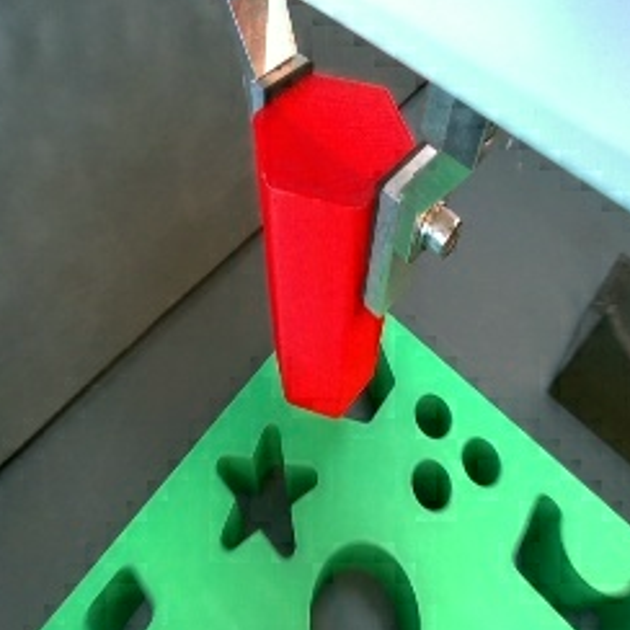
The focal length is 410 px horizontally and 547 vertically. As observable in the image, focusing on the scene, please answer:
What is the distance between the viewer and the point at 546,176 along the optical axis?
0.42m

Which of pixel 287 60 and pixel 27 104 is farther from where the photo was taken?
pixel 27 104

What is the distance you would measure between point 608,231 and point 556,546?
0.27 metres

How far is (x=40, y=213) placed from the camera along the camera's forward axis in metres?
0.27

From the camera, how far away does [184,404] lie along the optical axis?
0.29 meters

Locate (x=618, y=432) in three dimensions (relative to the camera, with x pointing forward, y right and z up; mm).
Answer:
(276, 206, -60)

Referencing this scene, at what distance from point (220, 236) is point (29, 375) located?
0.532ft

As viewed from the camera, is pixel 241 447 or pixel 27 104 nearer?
pixel 241 447

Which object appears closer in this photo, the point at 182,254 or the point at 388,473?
the point at 388,473

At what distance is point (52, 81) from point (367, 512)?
0.952 ft

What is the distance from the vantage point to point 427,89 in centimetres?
49.3

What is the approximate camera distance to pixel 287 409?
0.783 ft

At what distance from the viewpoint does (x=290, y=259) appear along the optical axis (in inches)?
4.99

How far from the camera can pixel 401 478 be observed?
221 millimetres

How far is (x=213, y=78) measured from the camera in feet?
1.10

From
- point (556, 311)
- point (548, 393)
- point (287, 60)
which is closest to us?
point (287, 60)

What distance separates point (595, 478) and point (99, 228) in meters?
0.37

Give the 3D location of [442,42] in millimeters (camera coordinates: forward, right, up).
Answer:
(75, 24, 38)

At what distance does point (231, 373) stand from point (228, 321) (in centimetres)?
3.7

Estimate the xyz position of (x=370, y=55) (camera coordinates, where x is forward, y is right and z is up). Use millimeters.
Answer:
(489, 67, 235)

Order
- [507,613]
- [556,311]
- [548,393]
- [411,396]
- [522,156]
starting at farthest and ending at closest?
[522,156], [556,311], [548,393], [411,396], [507,613]

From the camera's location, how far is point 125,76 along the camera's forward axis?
0.29 m

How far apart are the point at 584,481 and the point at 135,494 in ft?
0.99
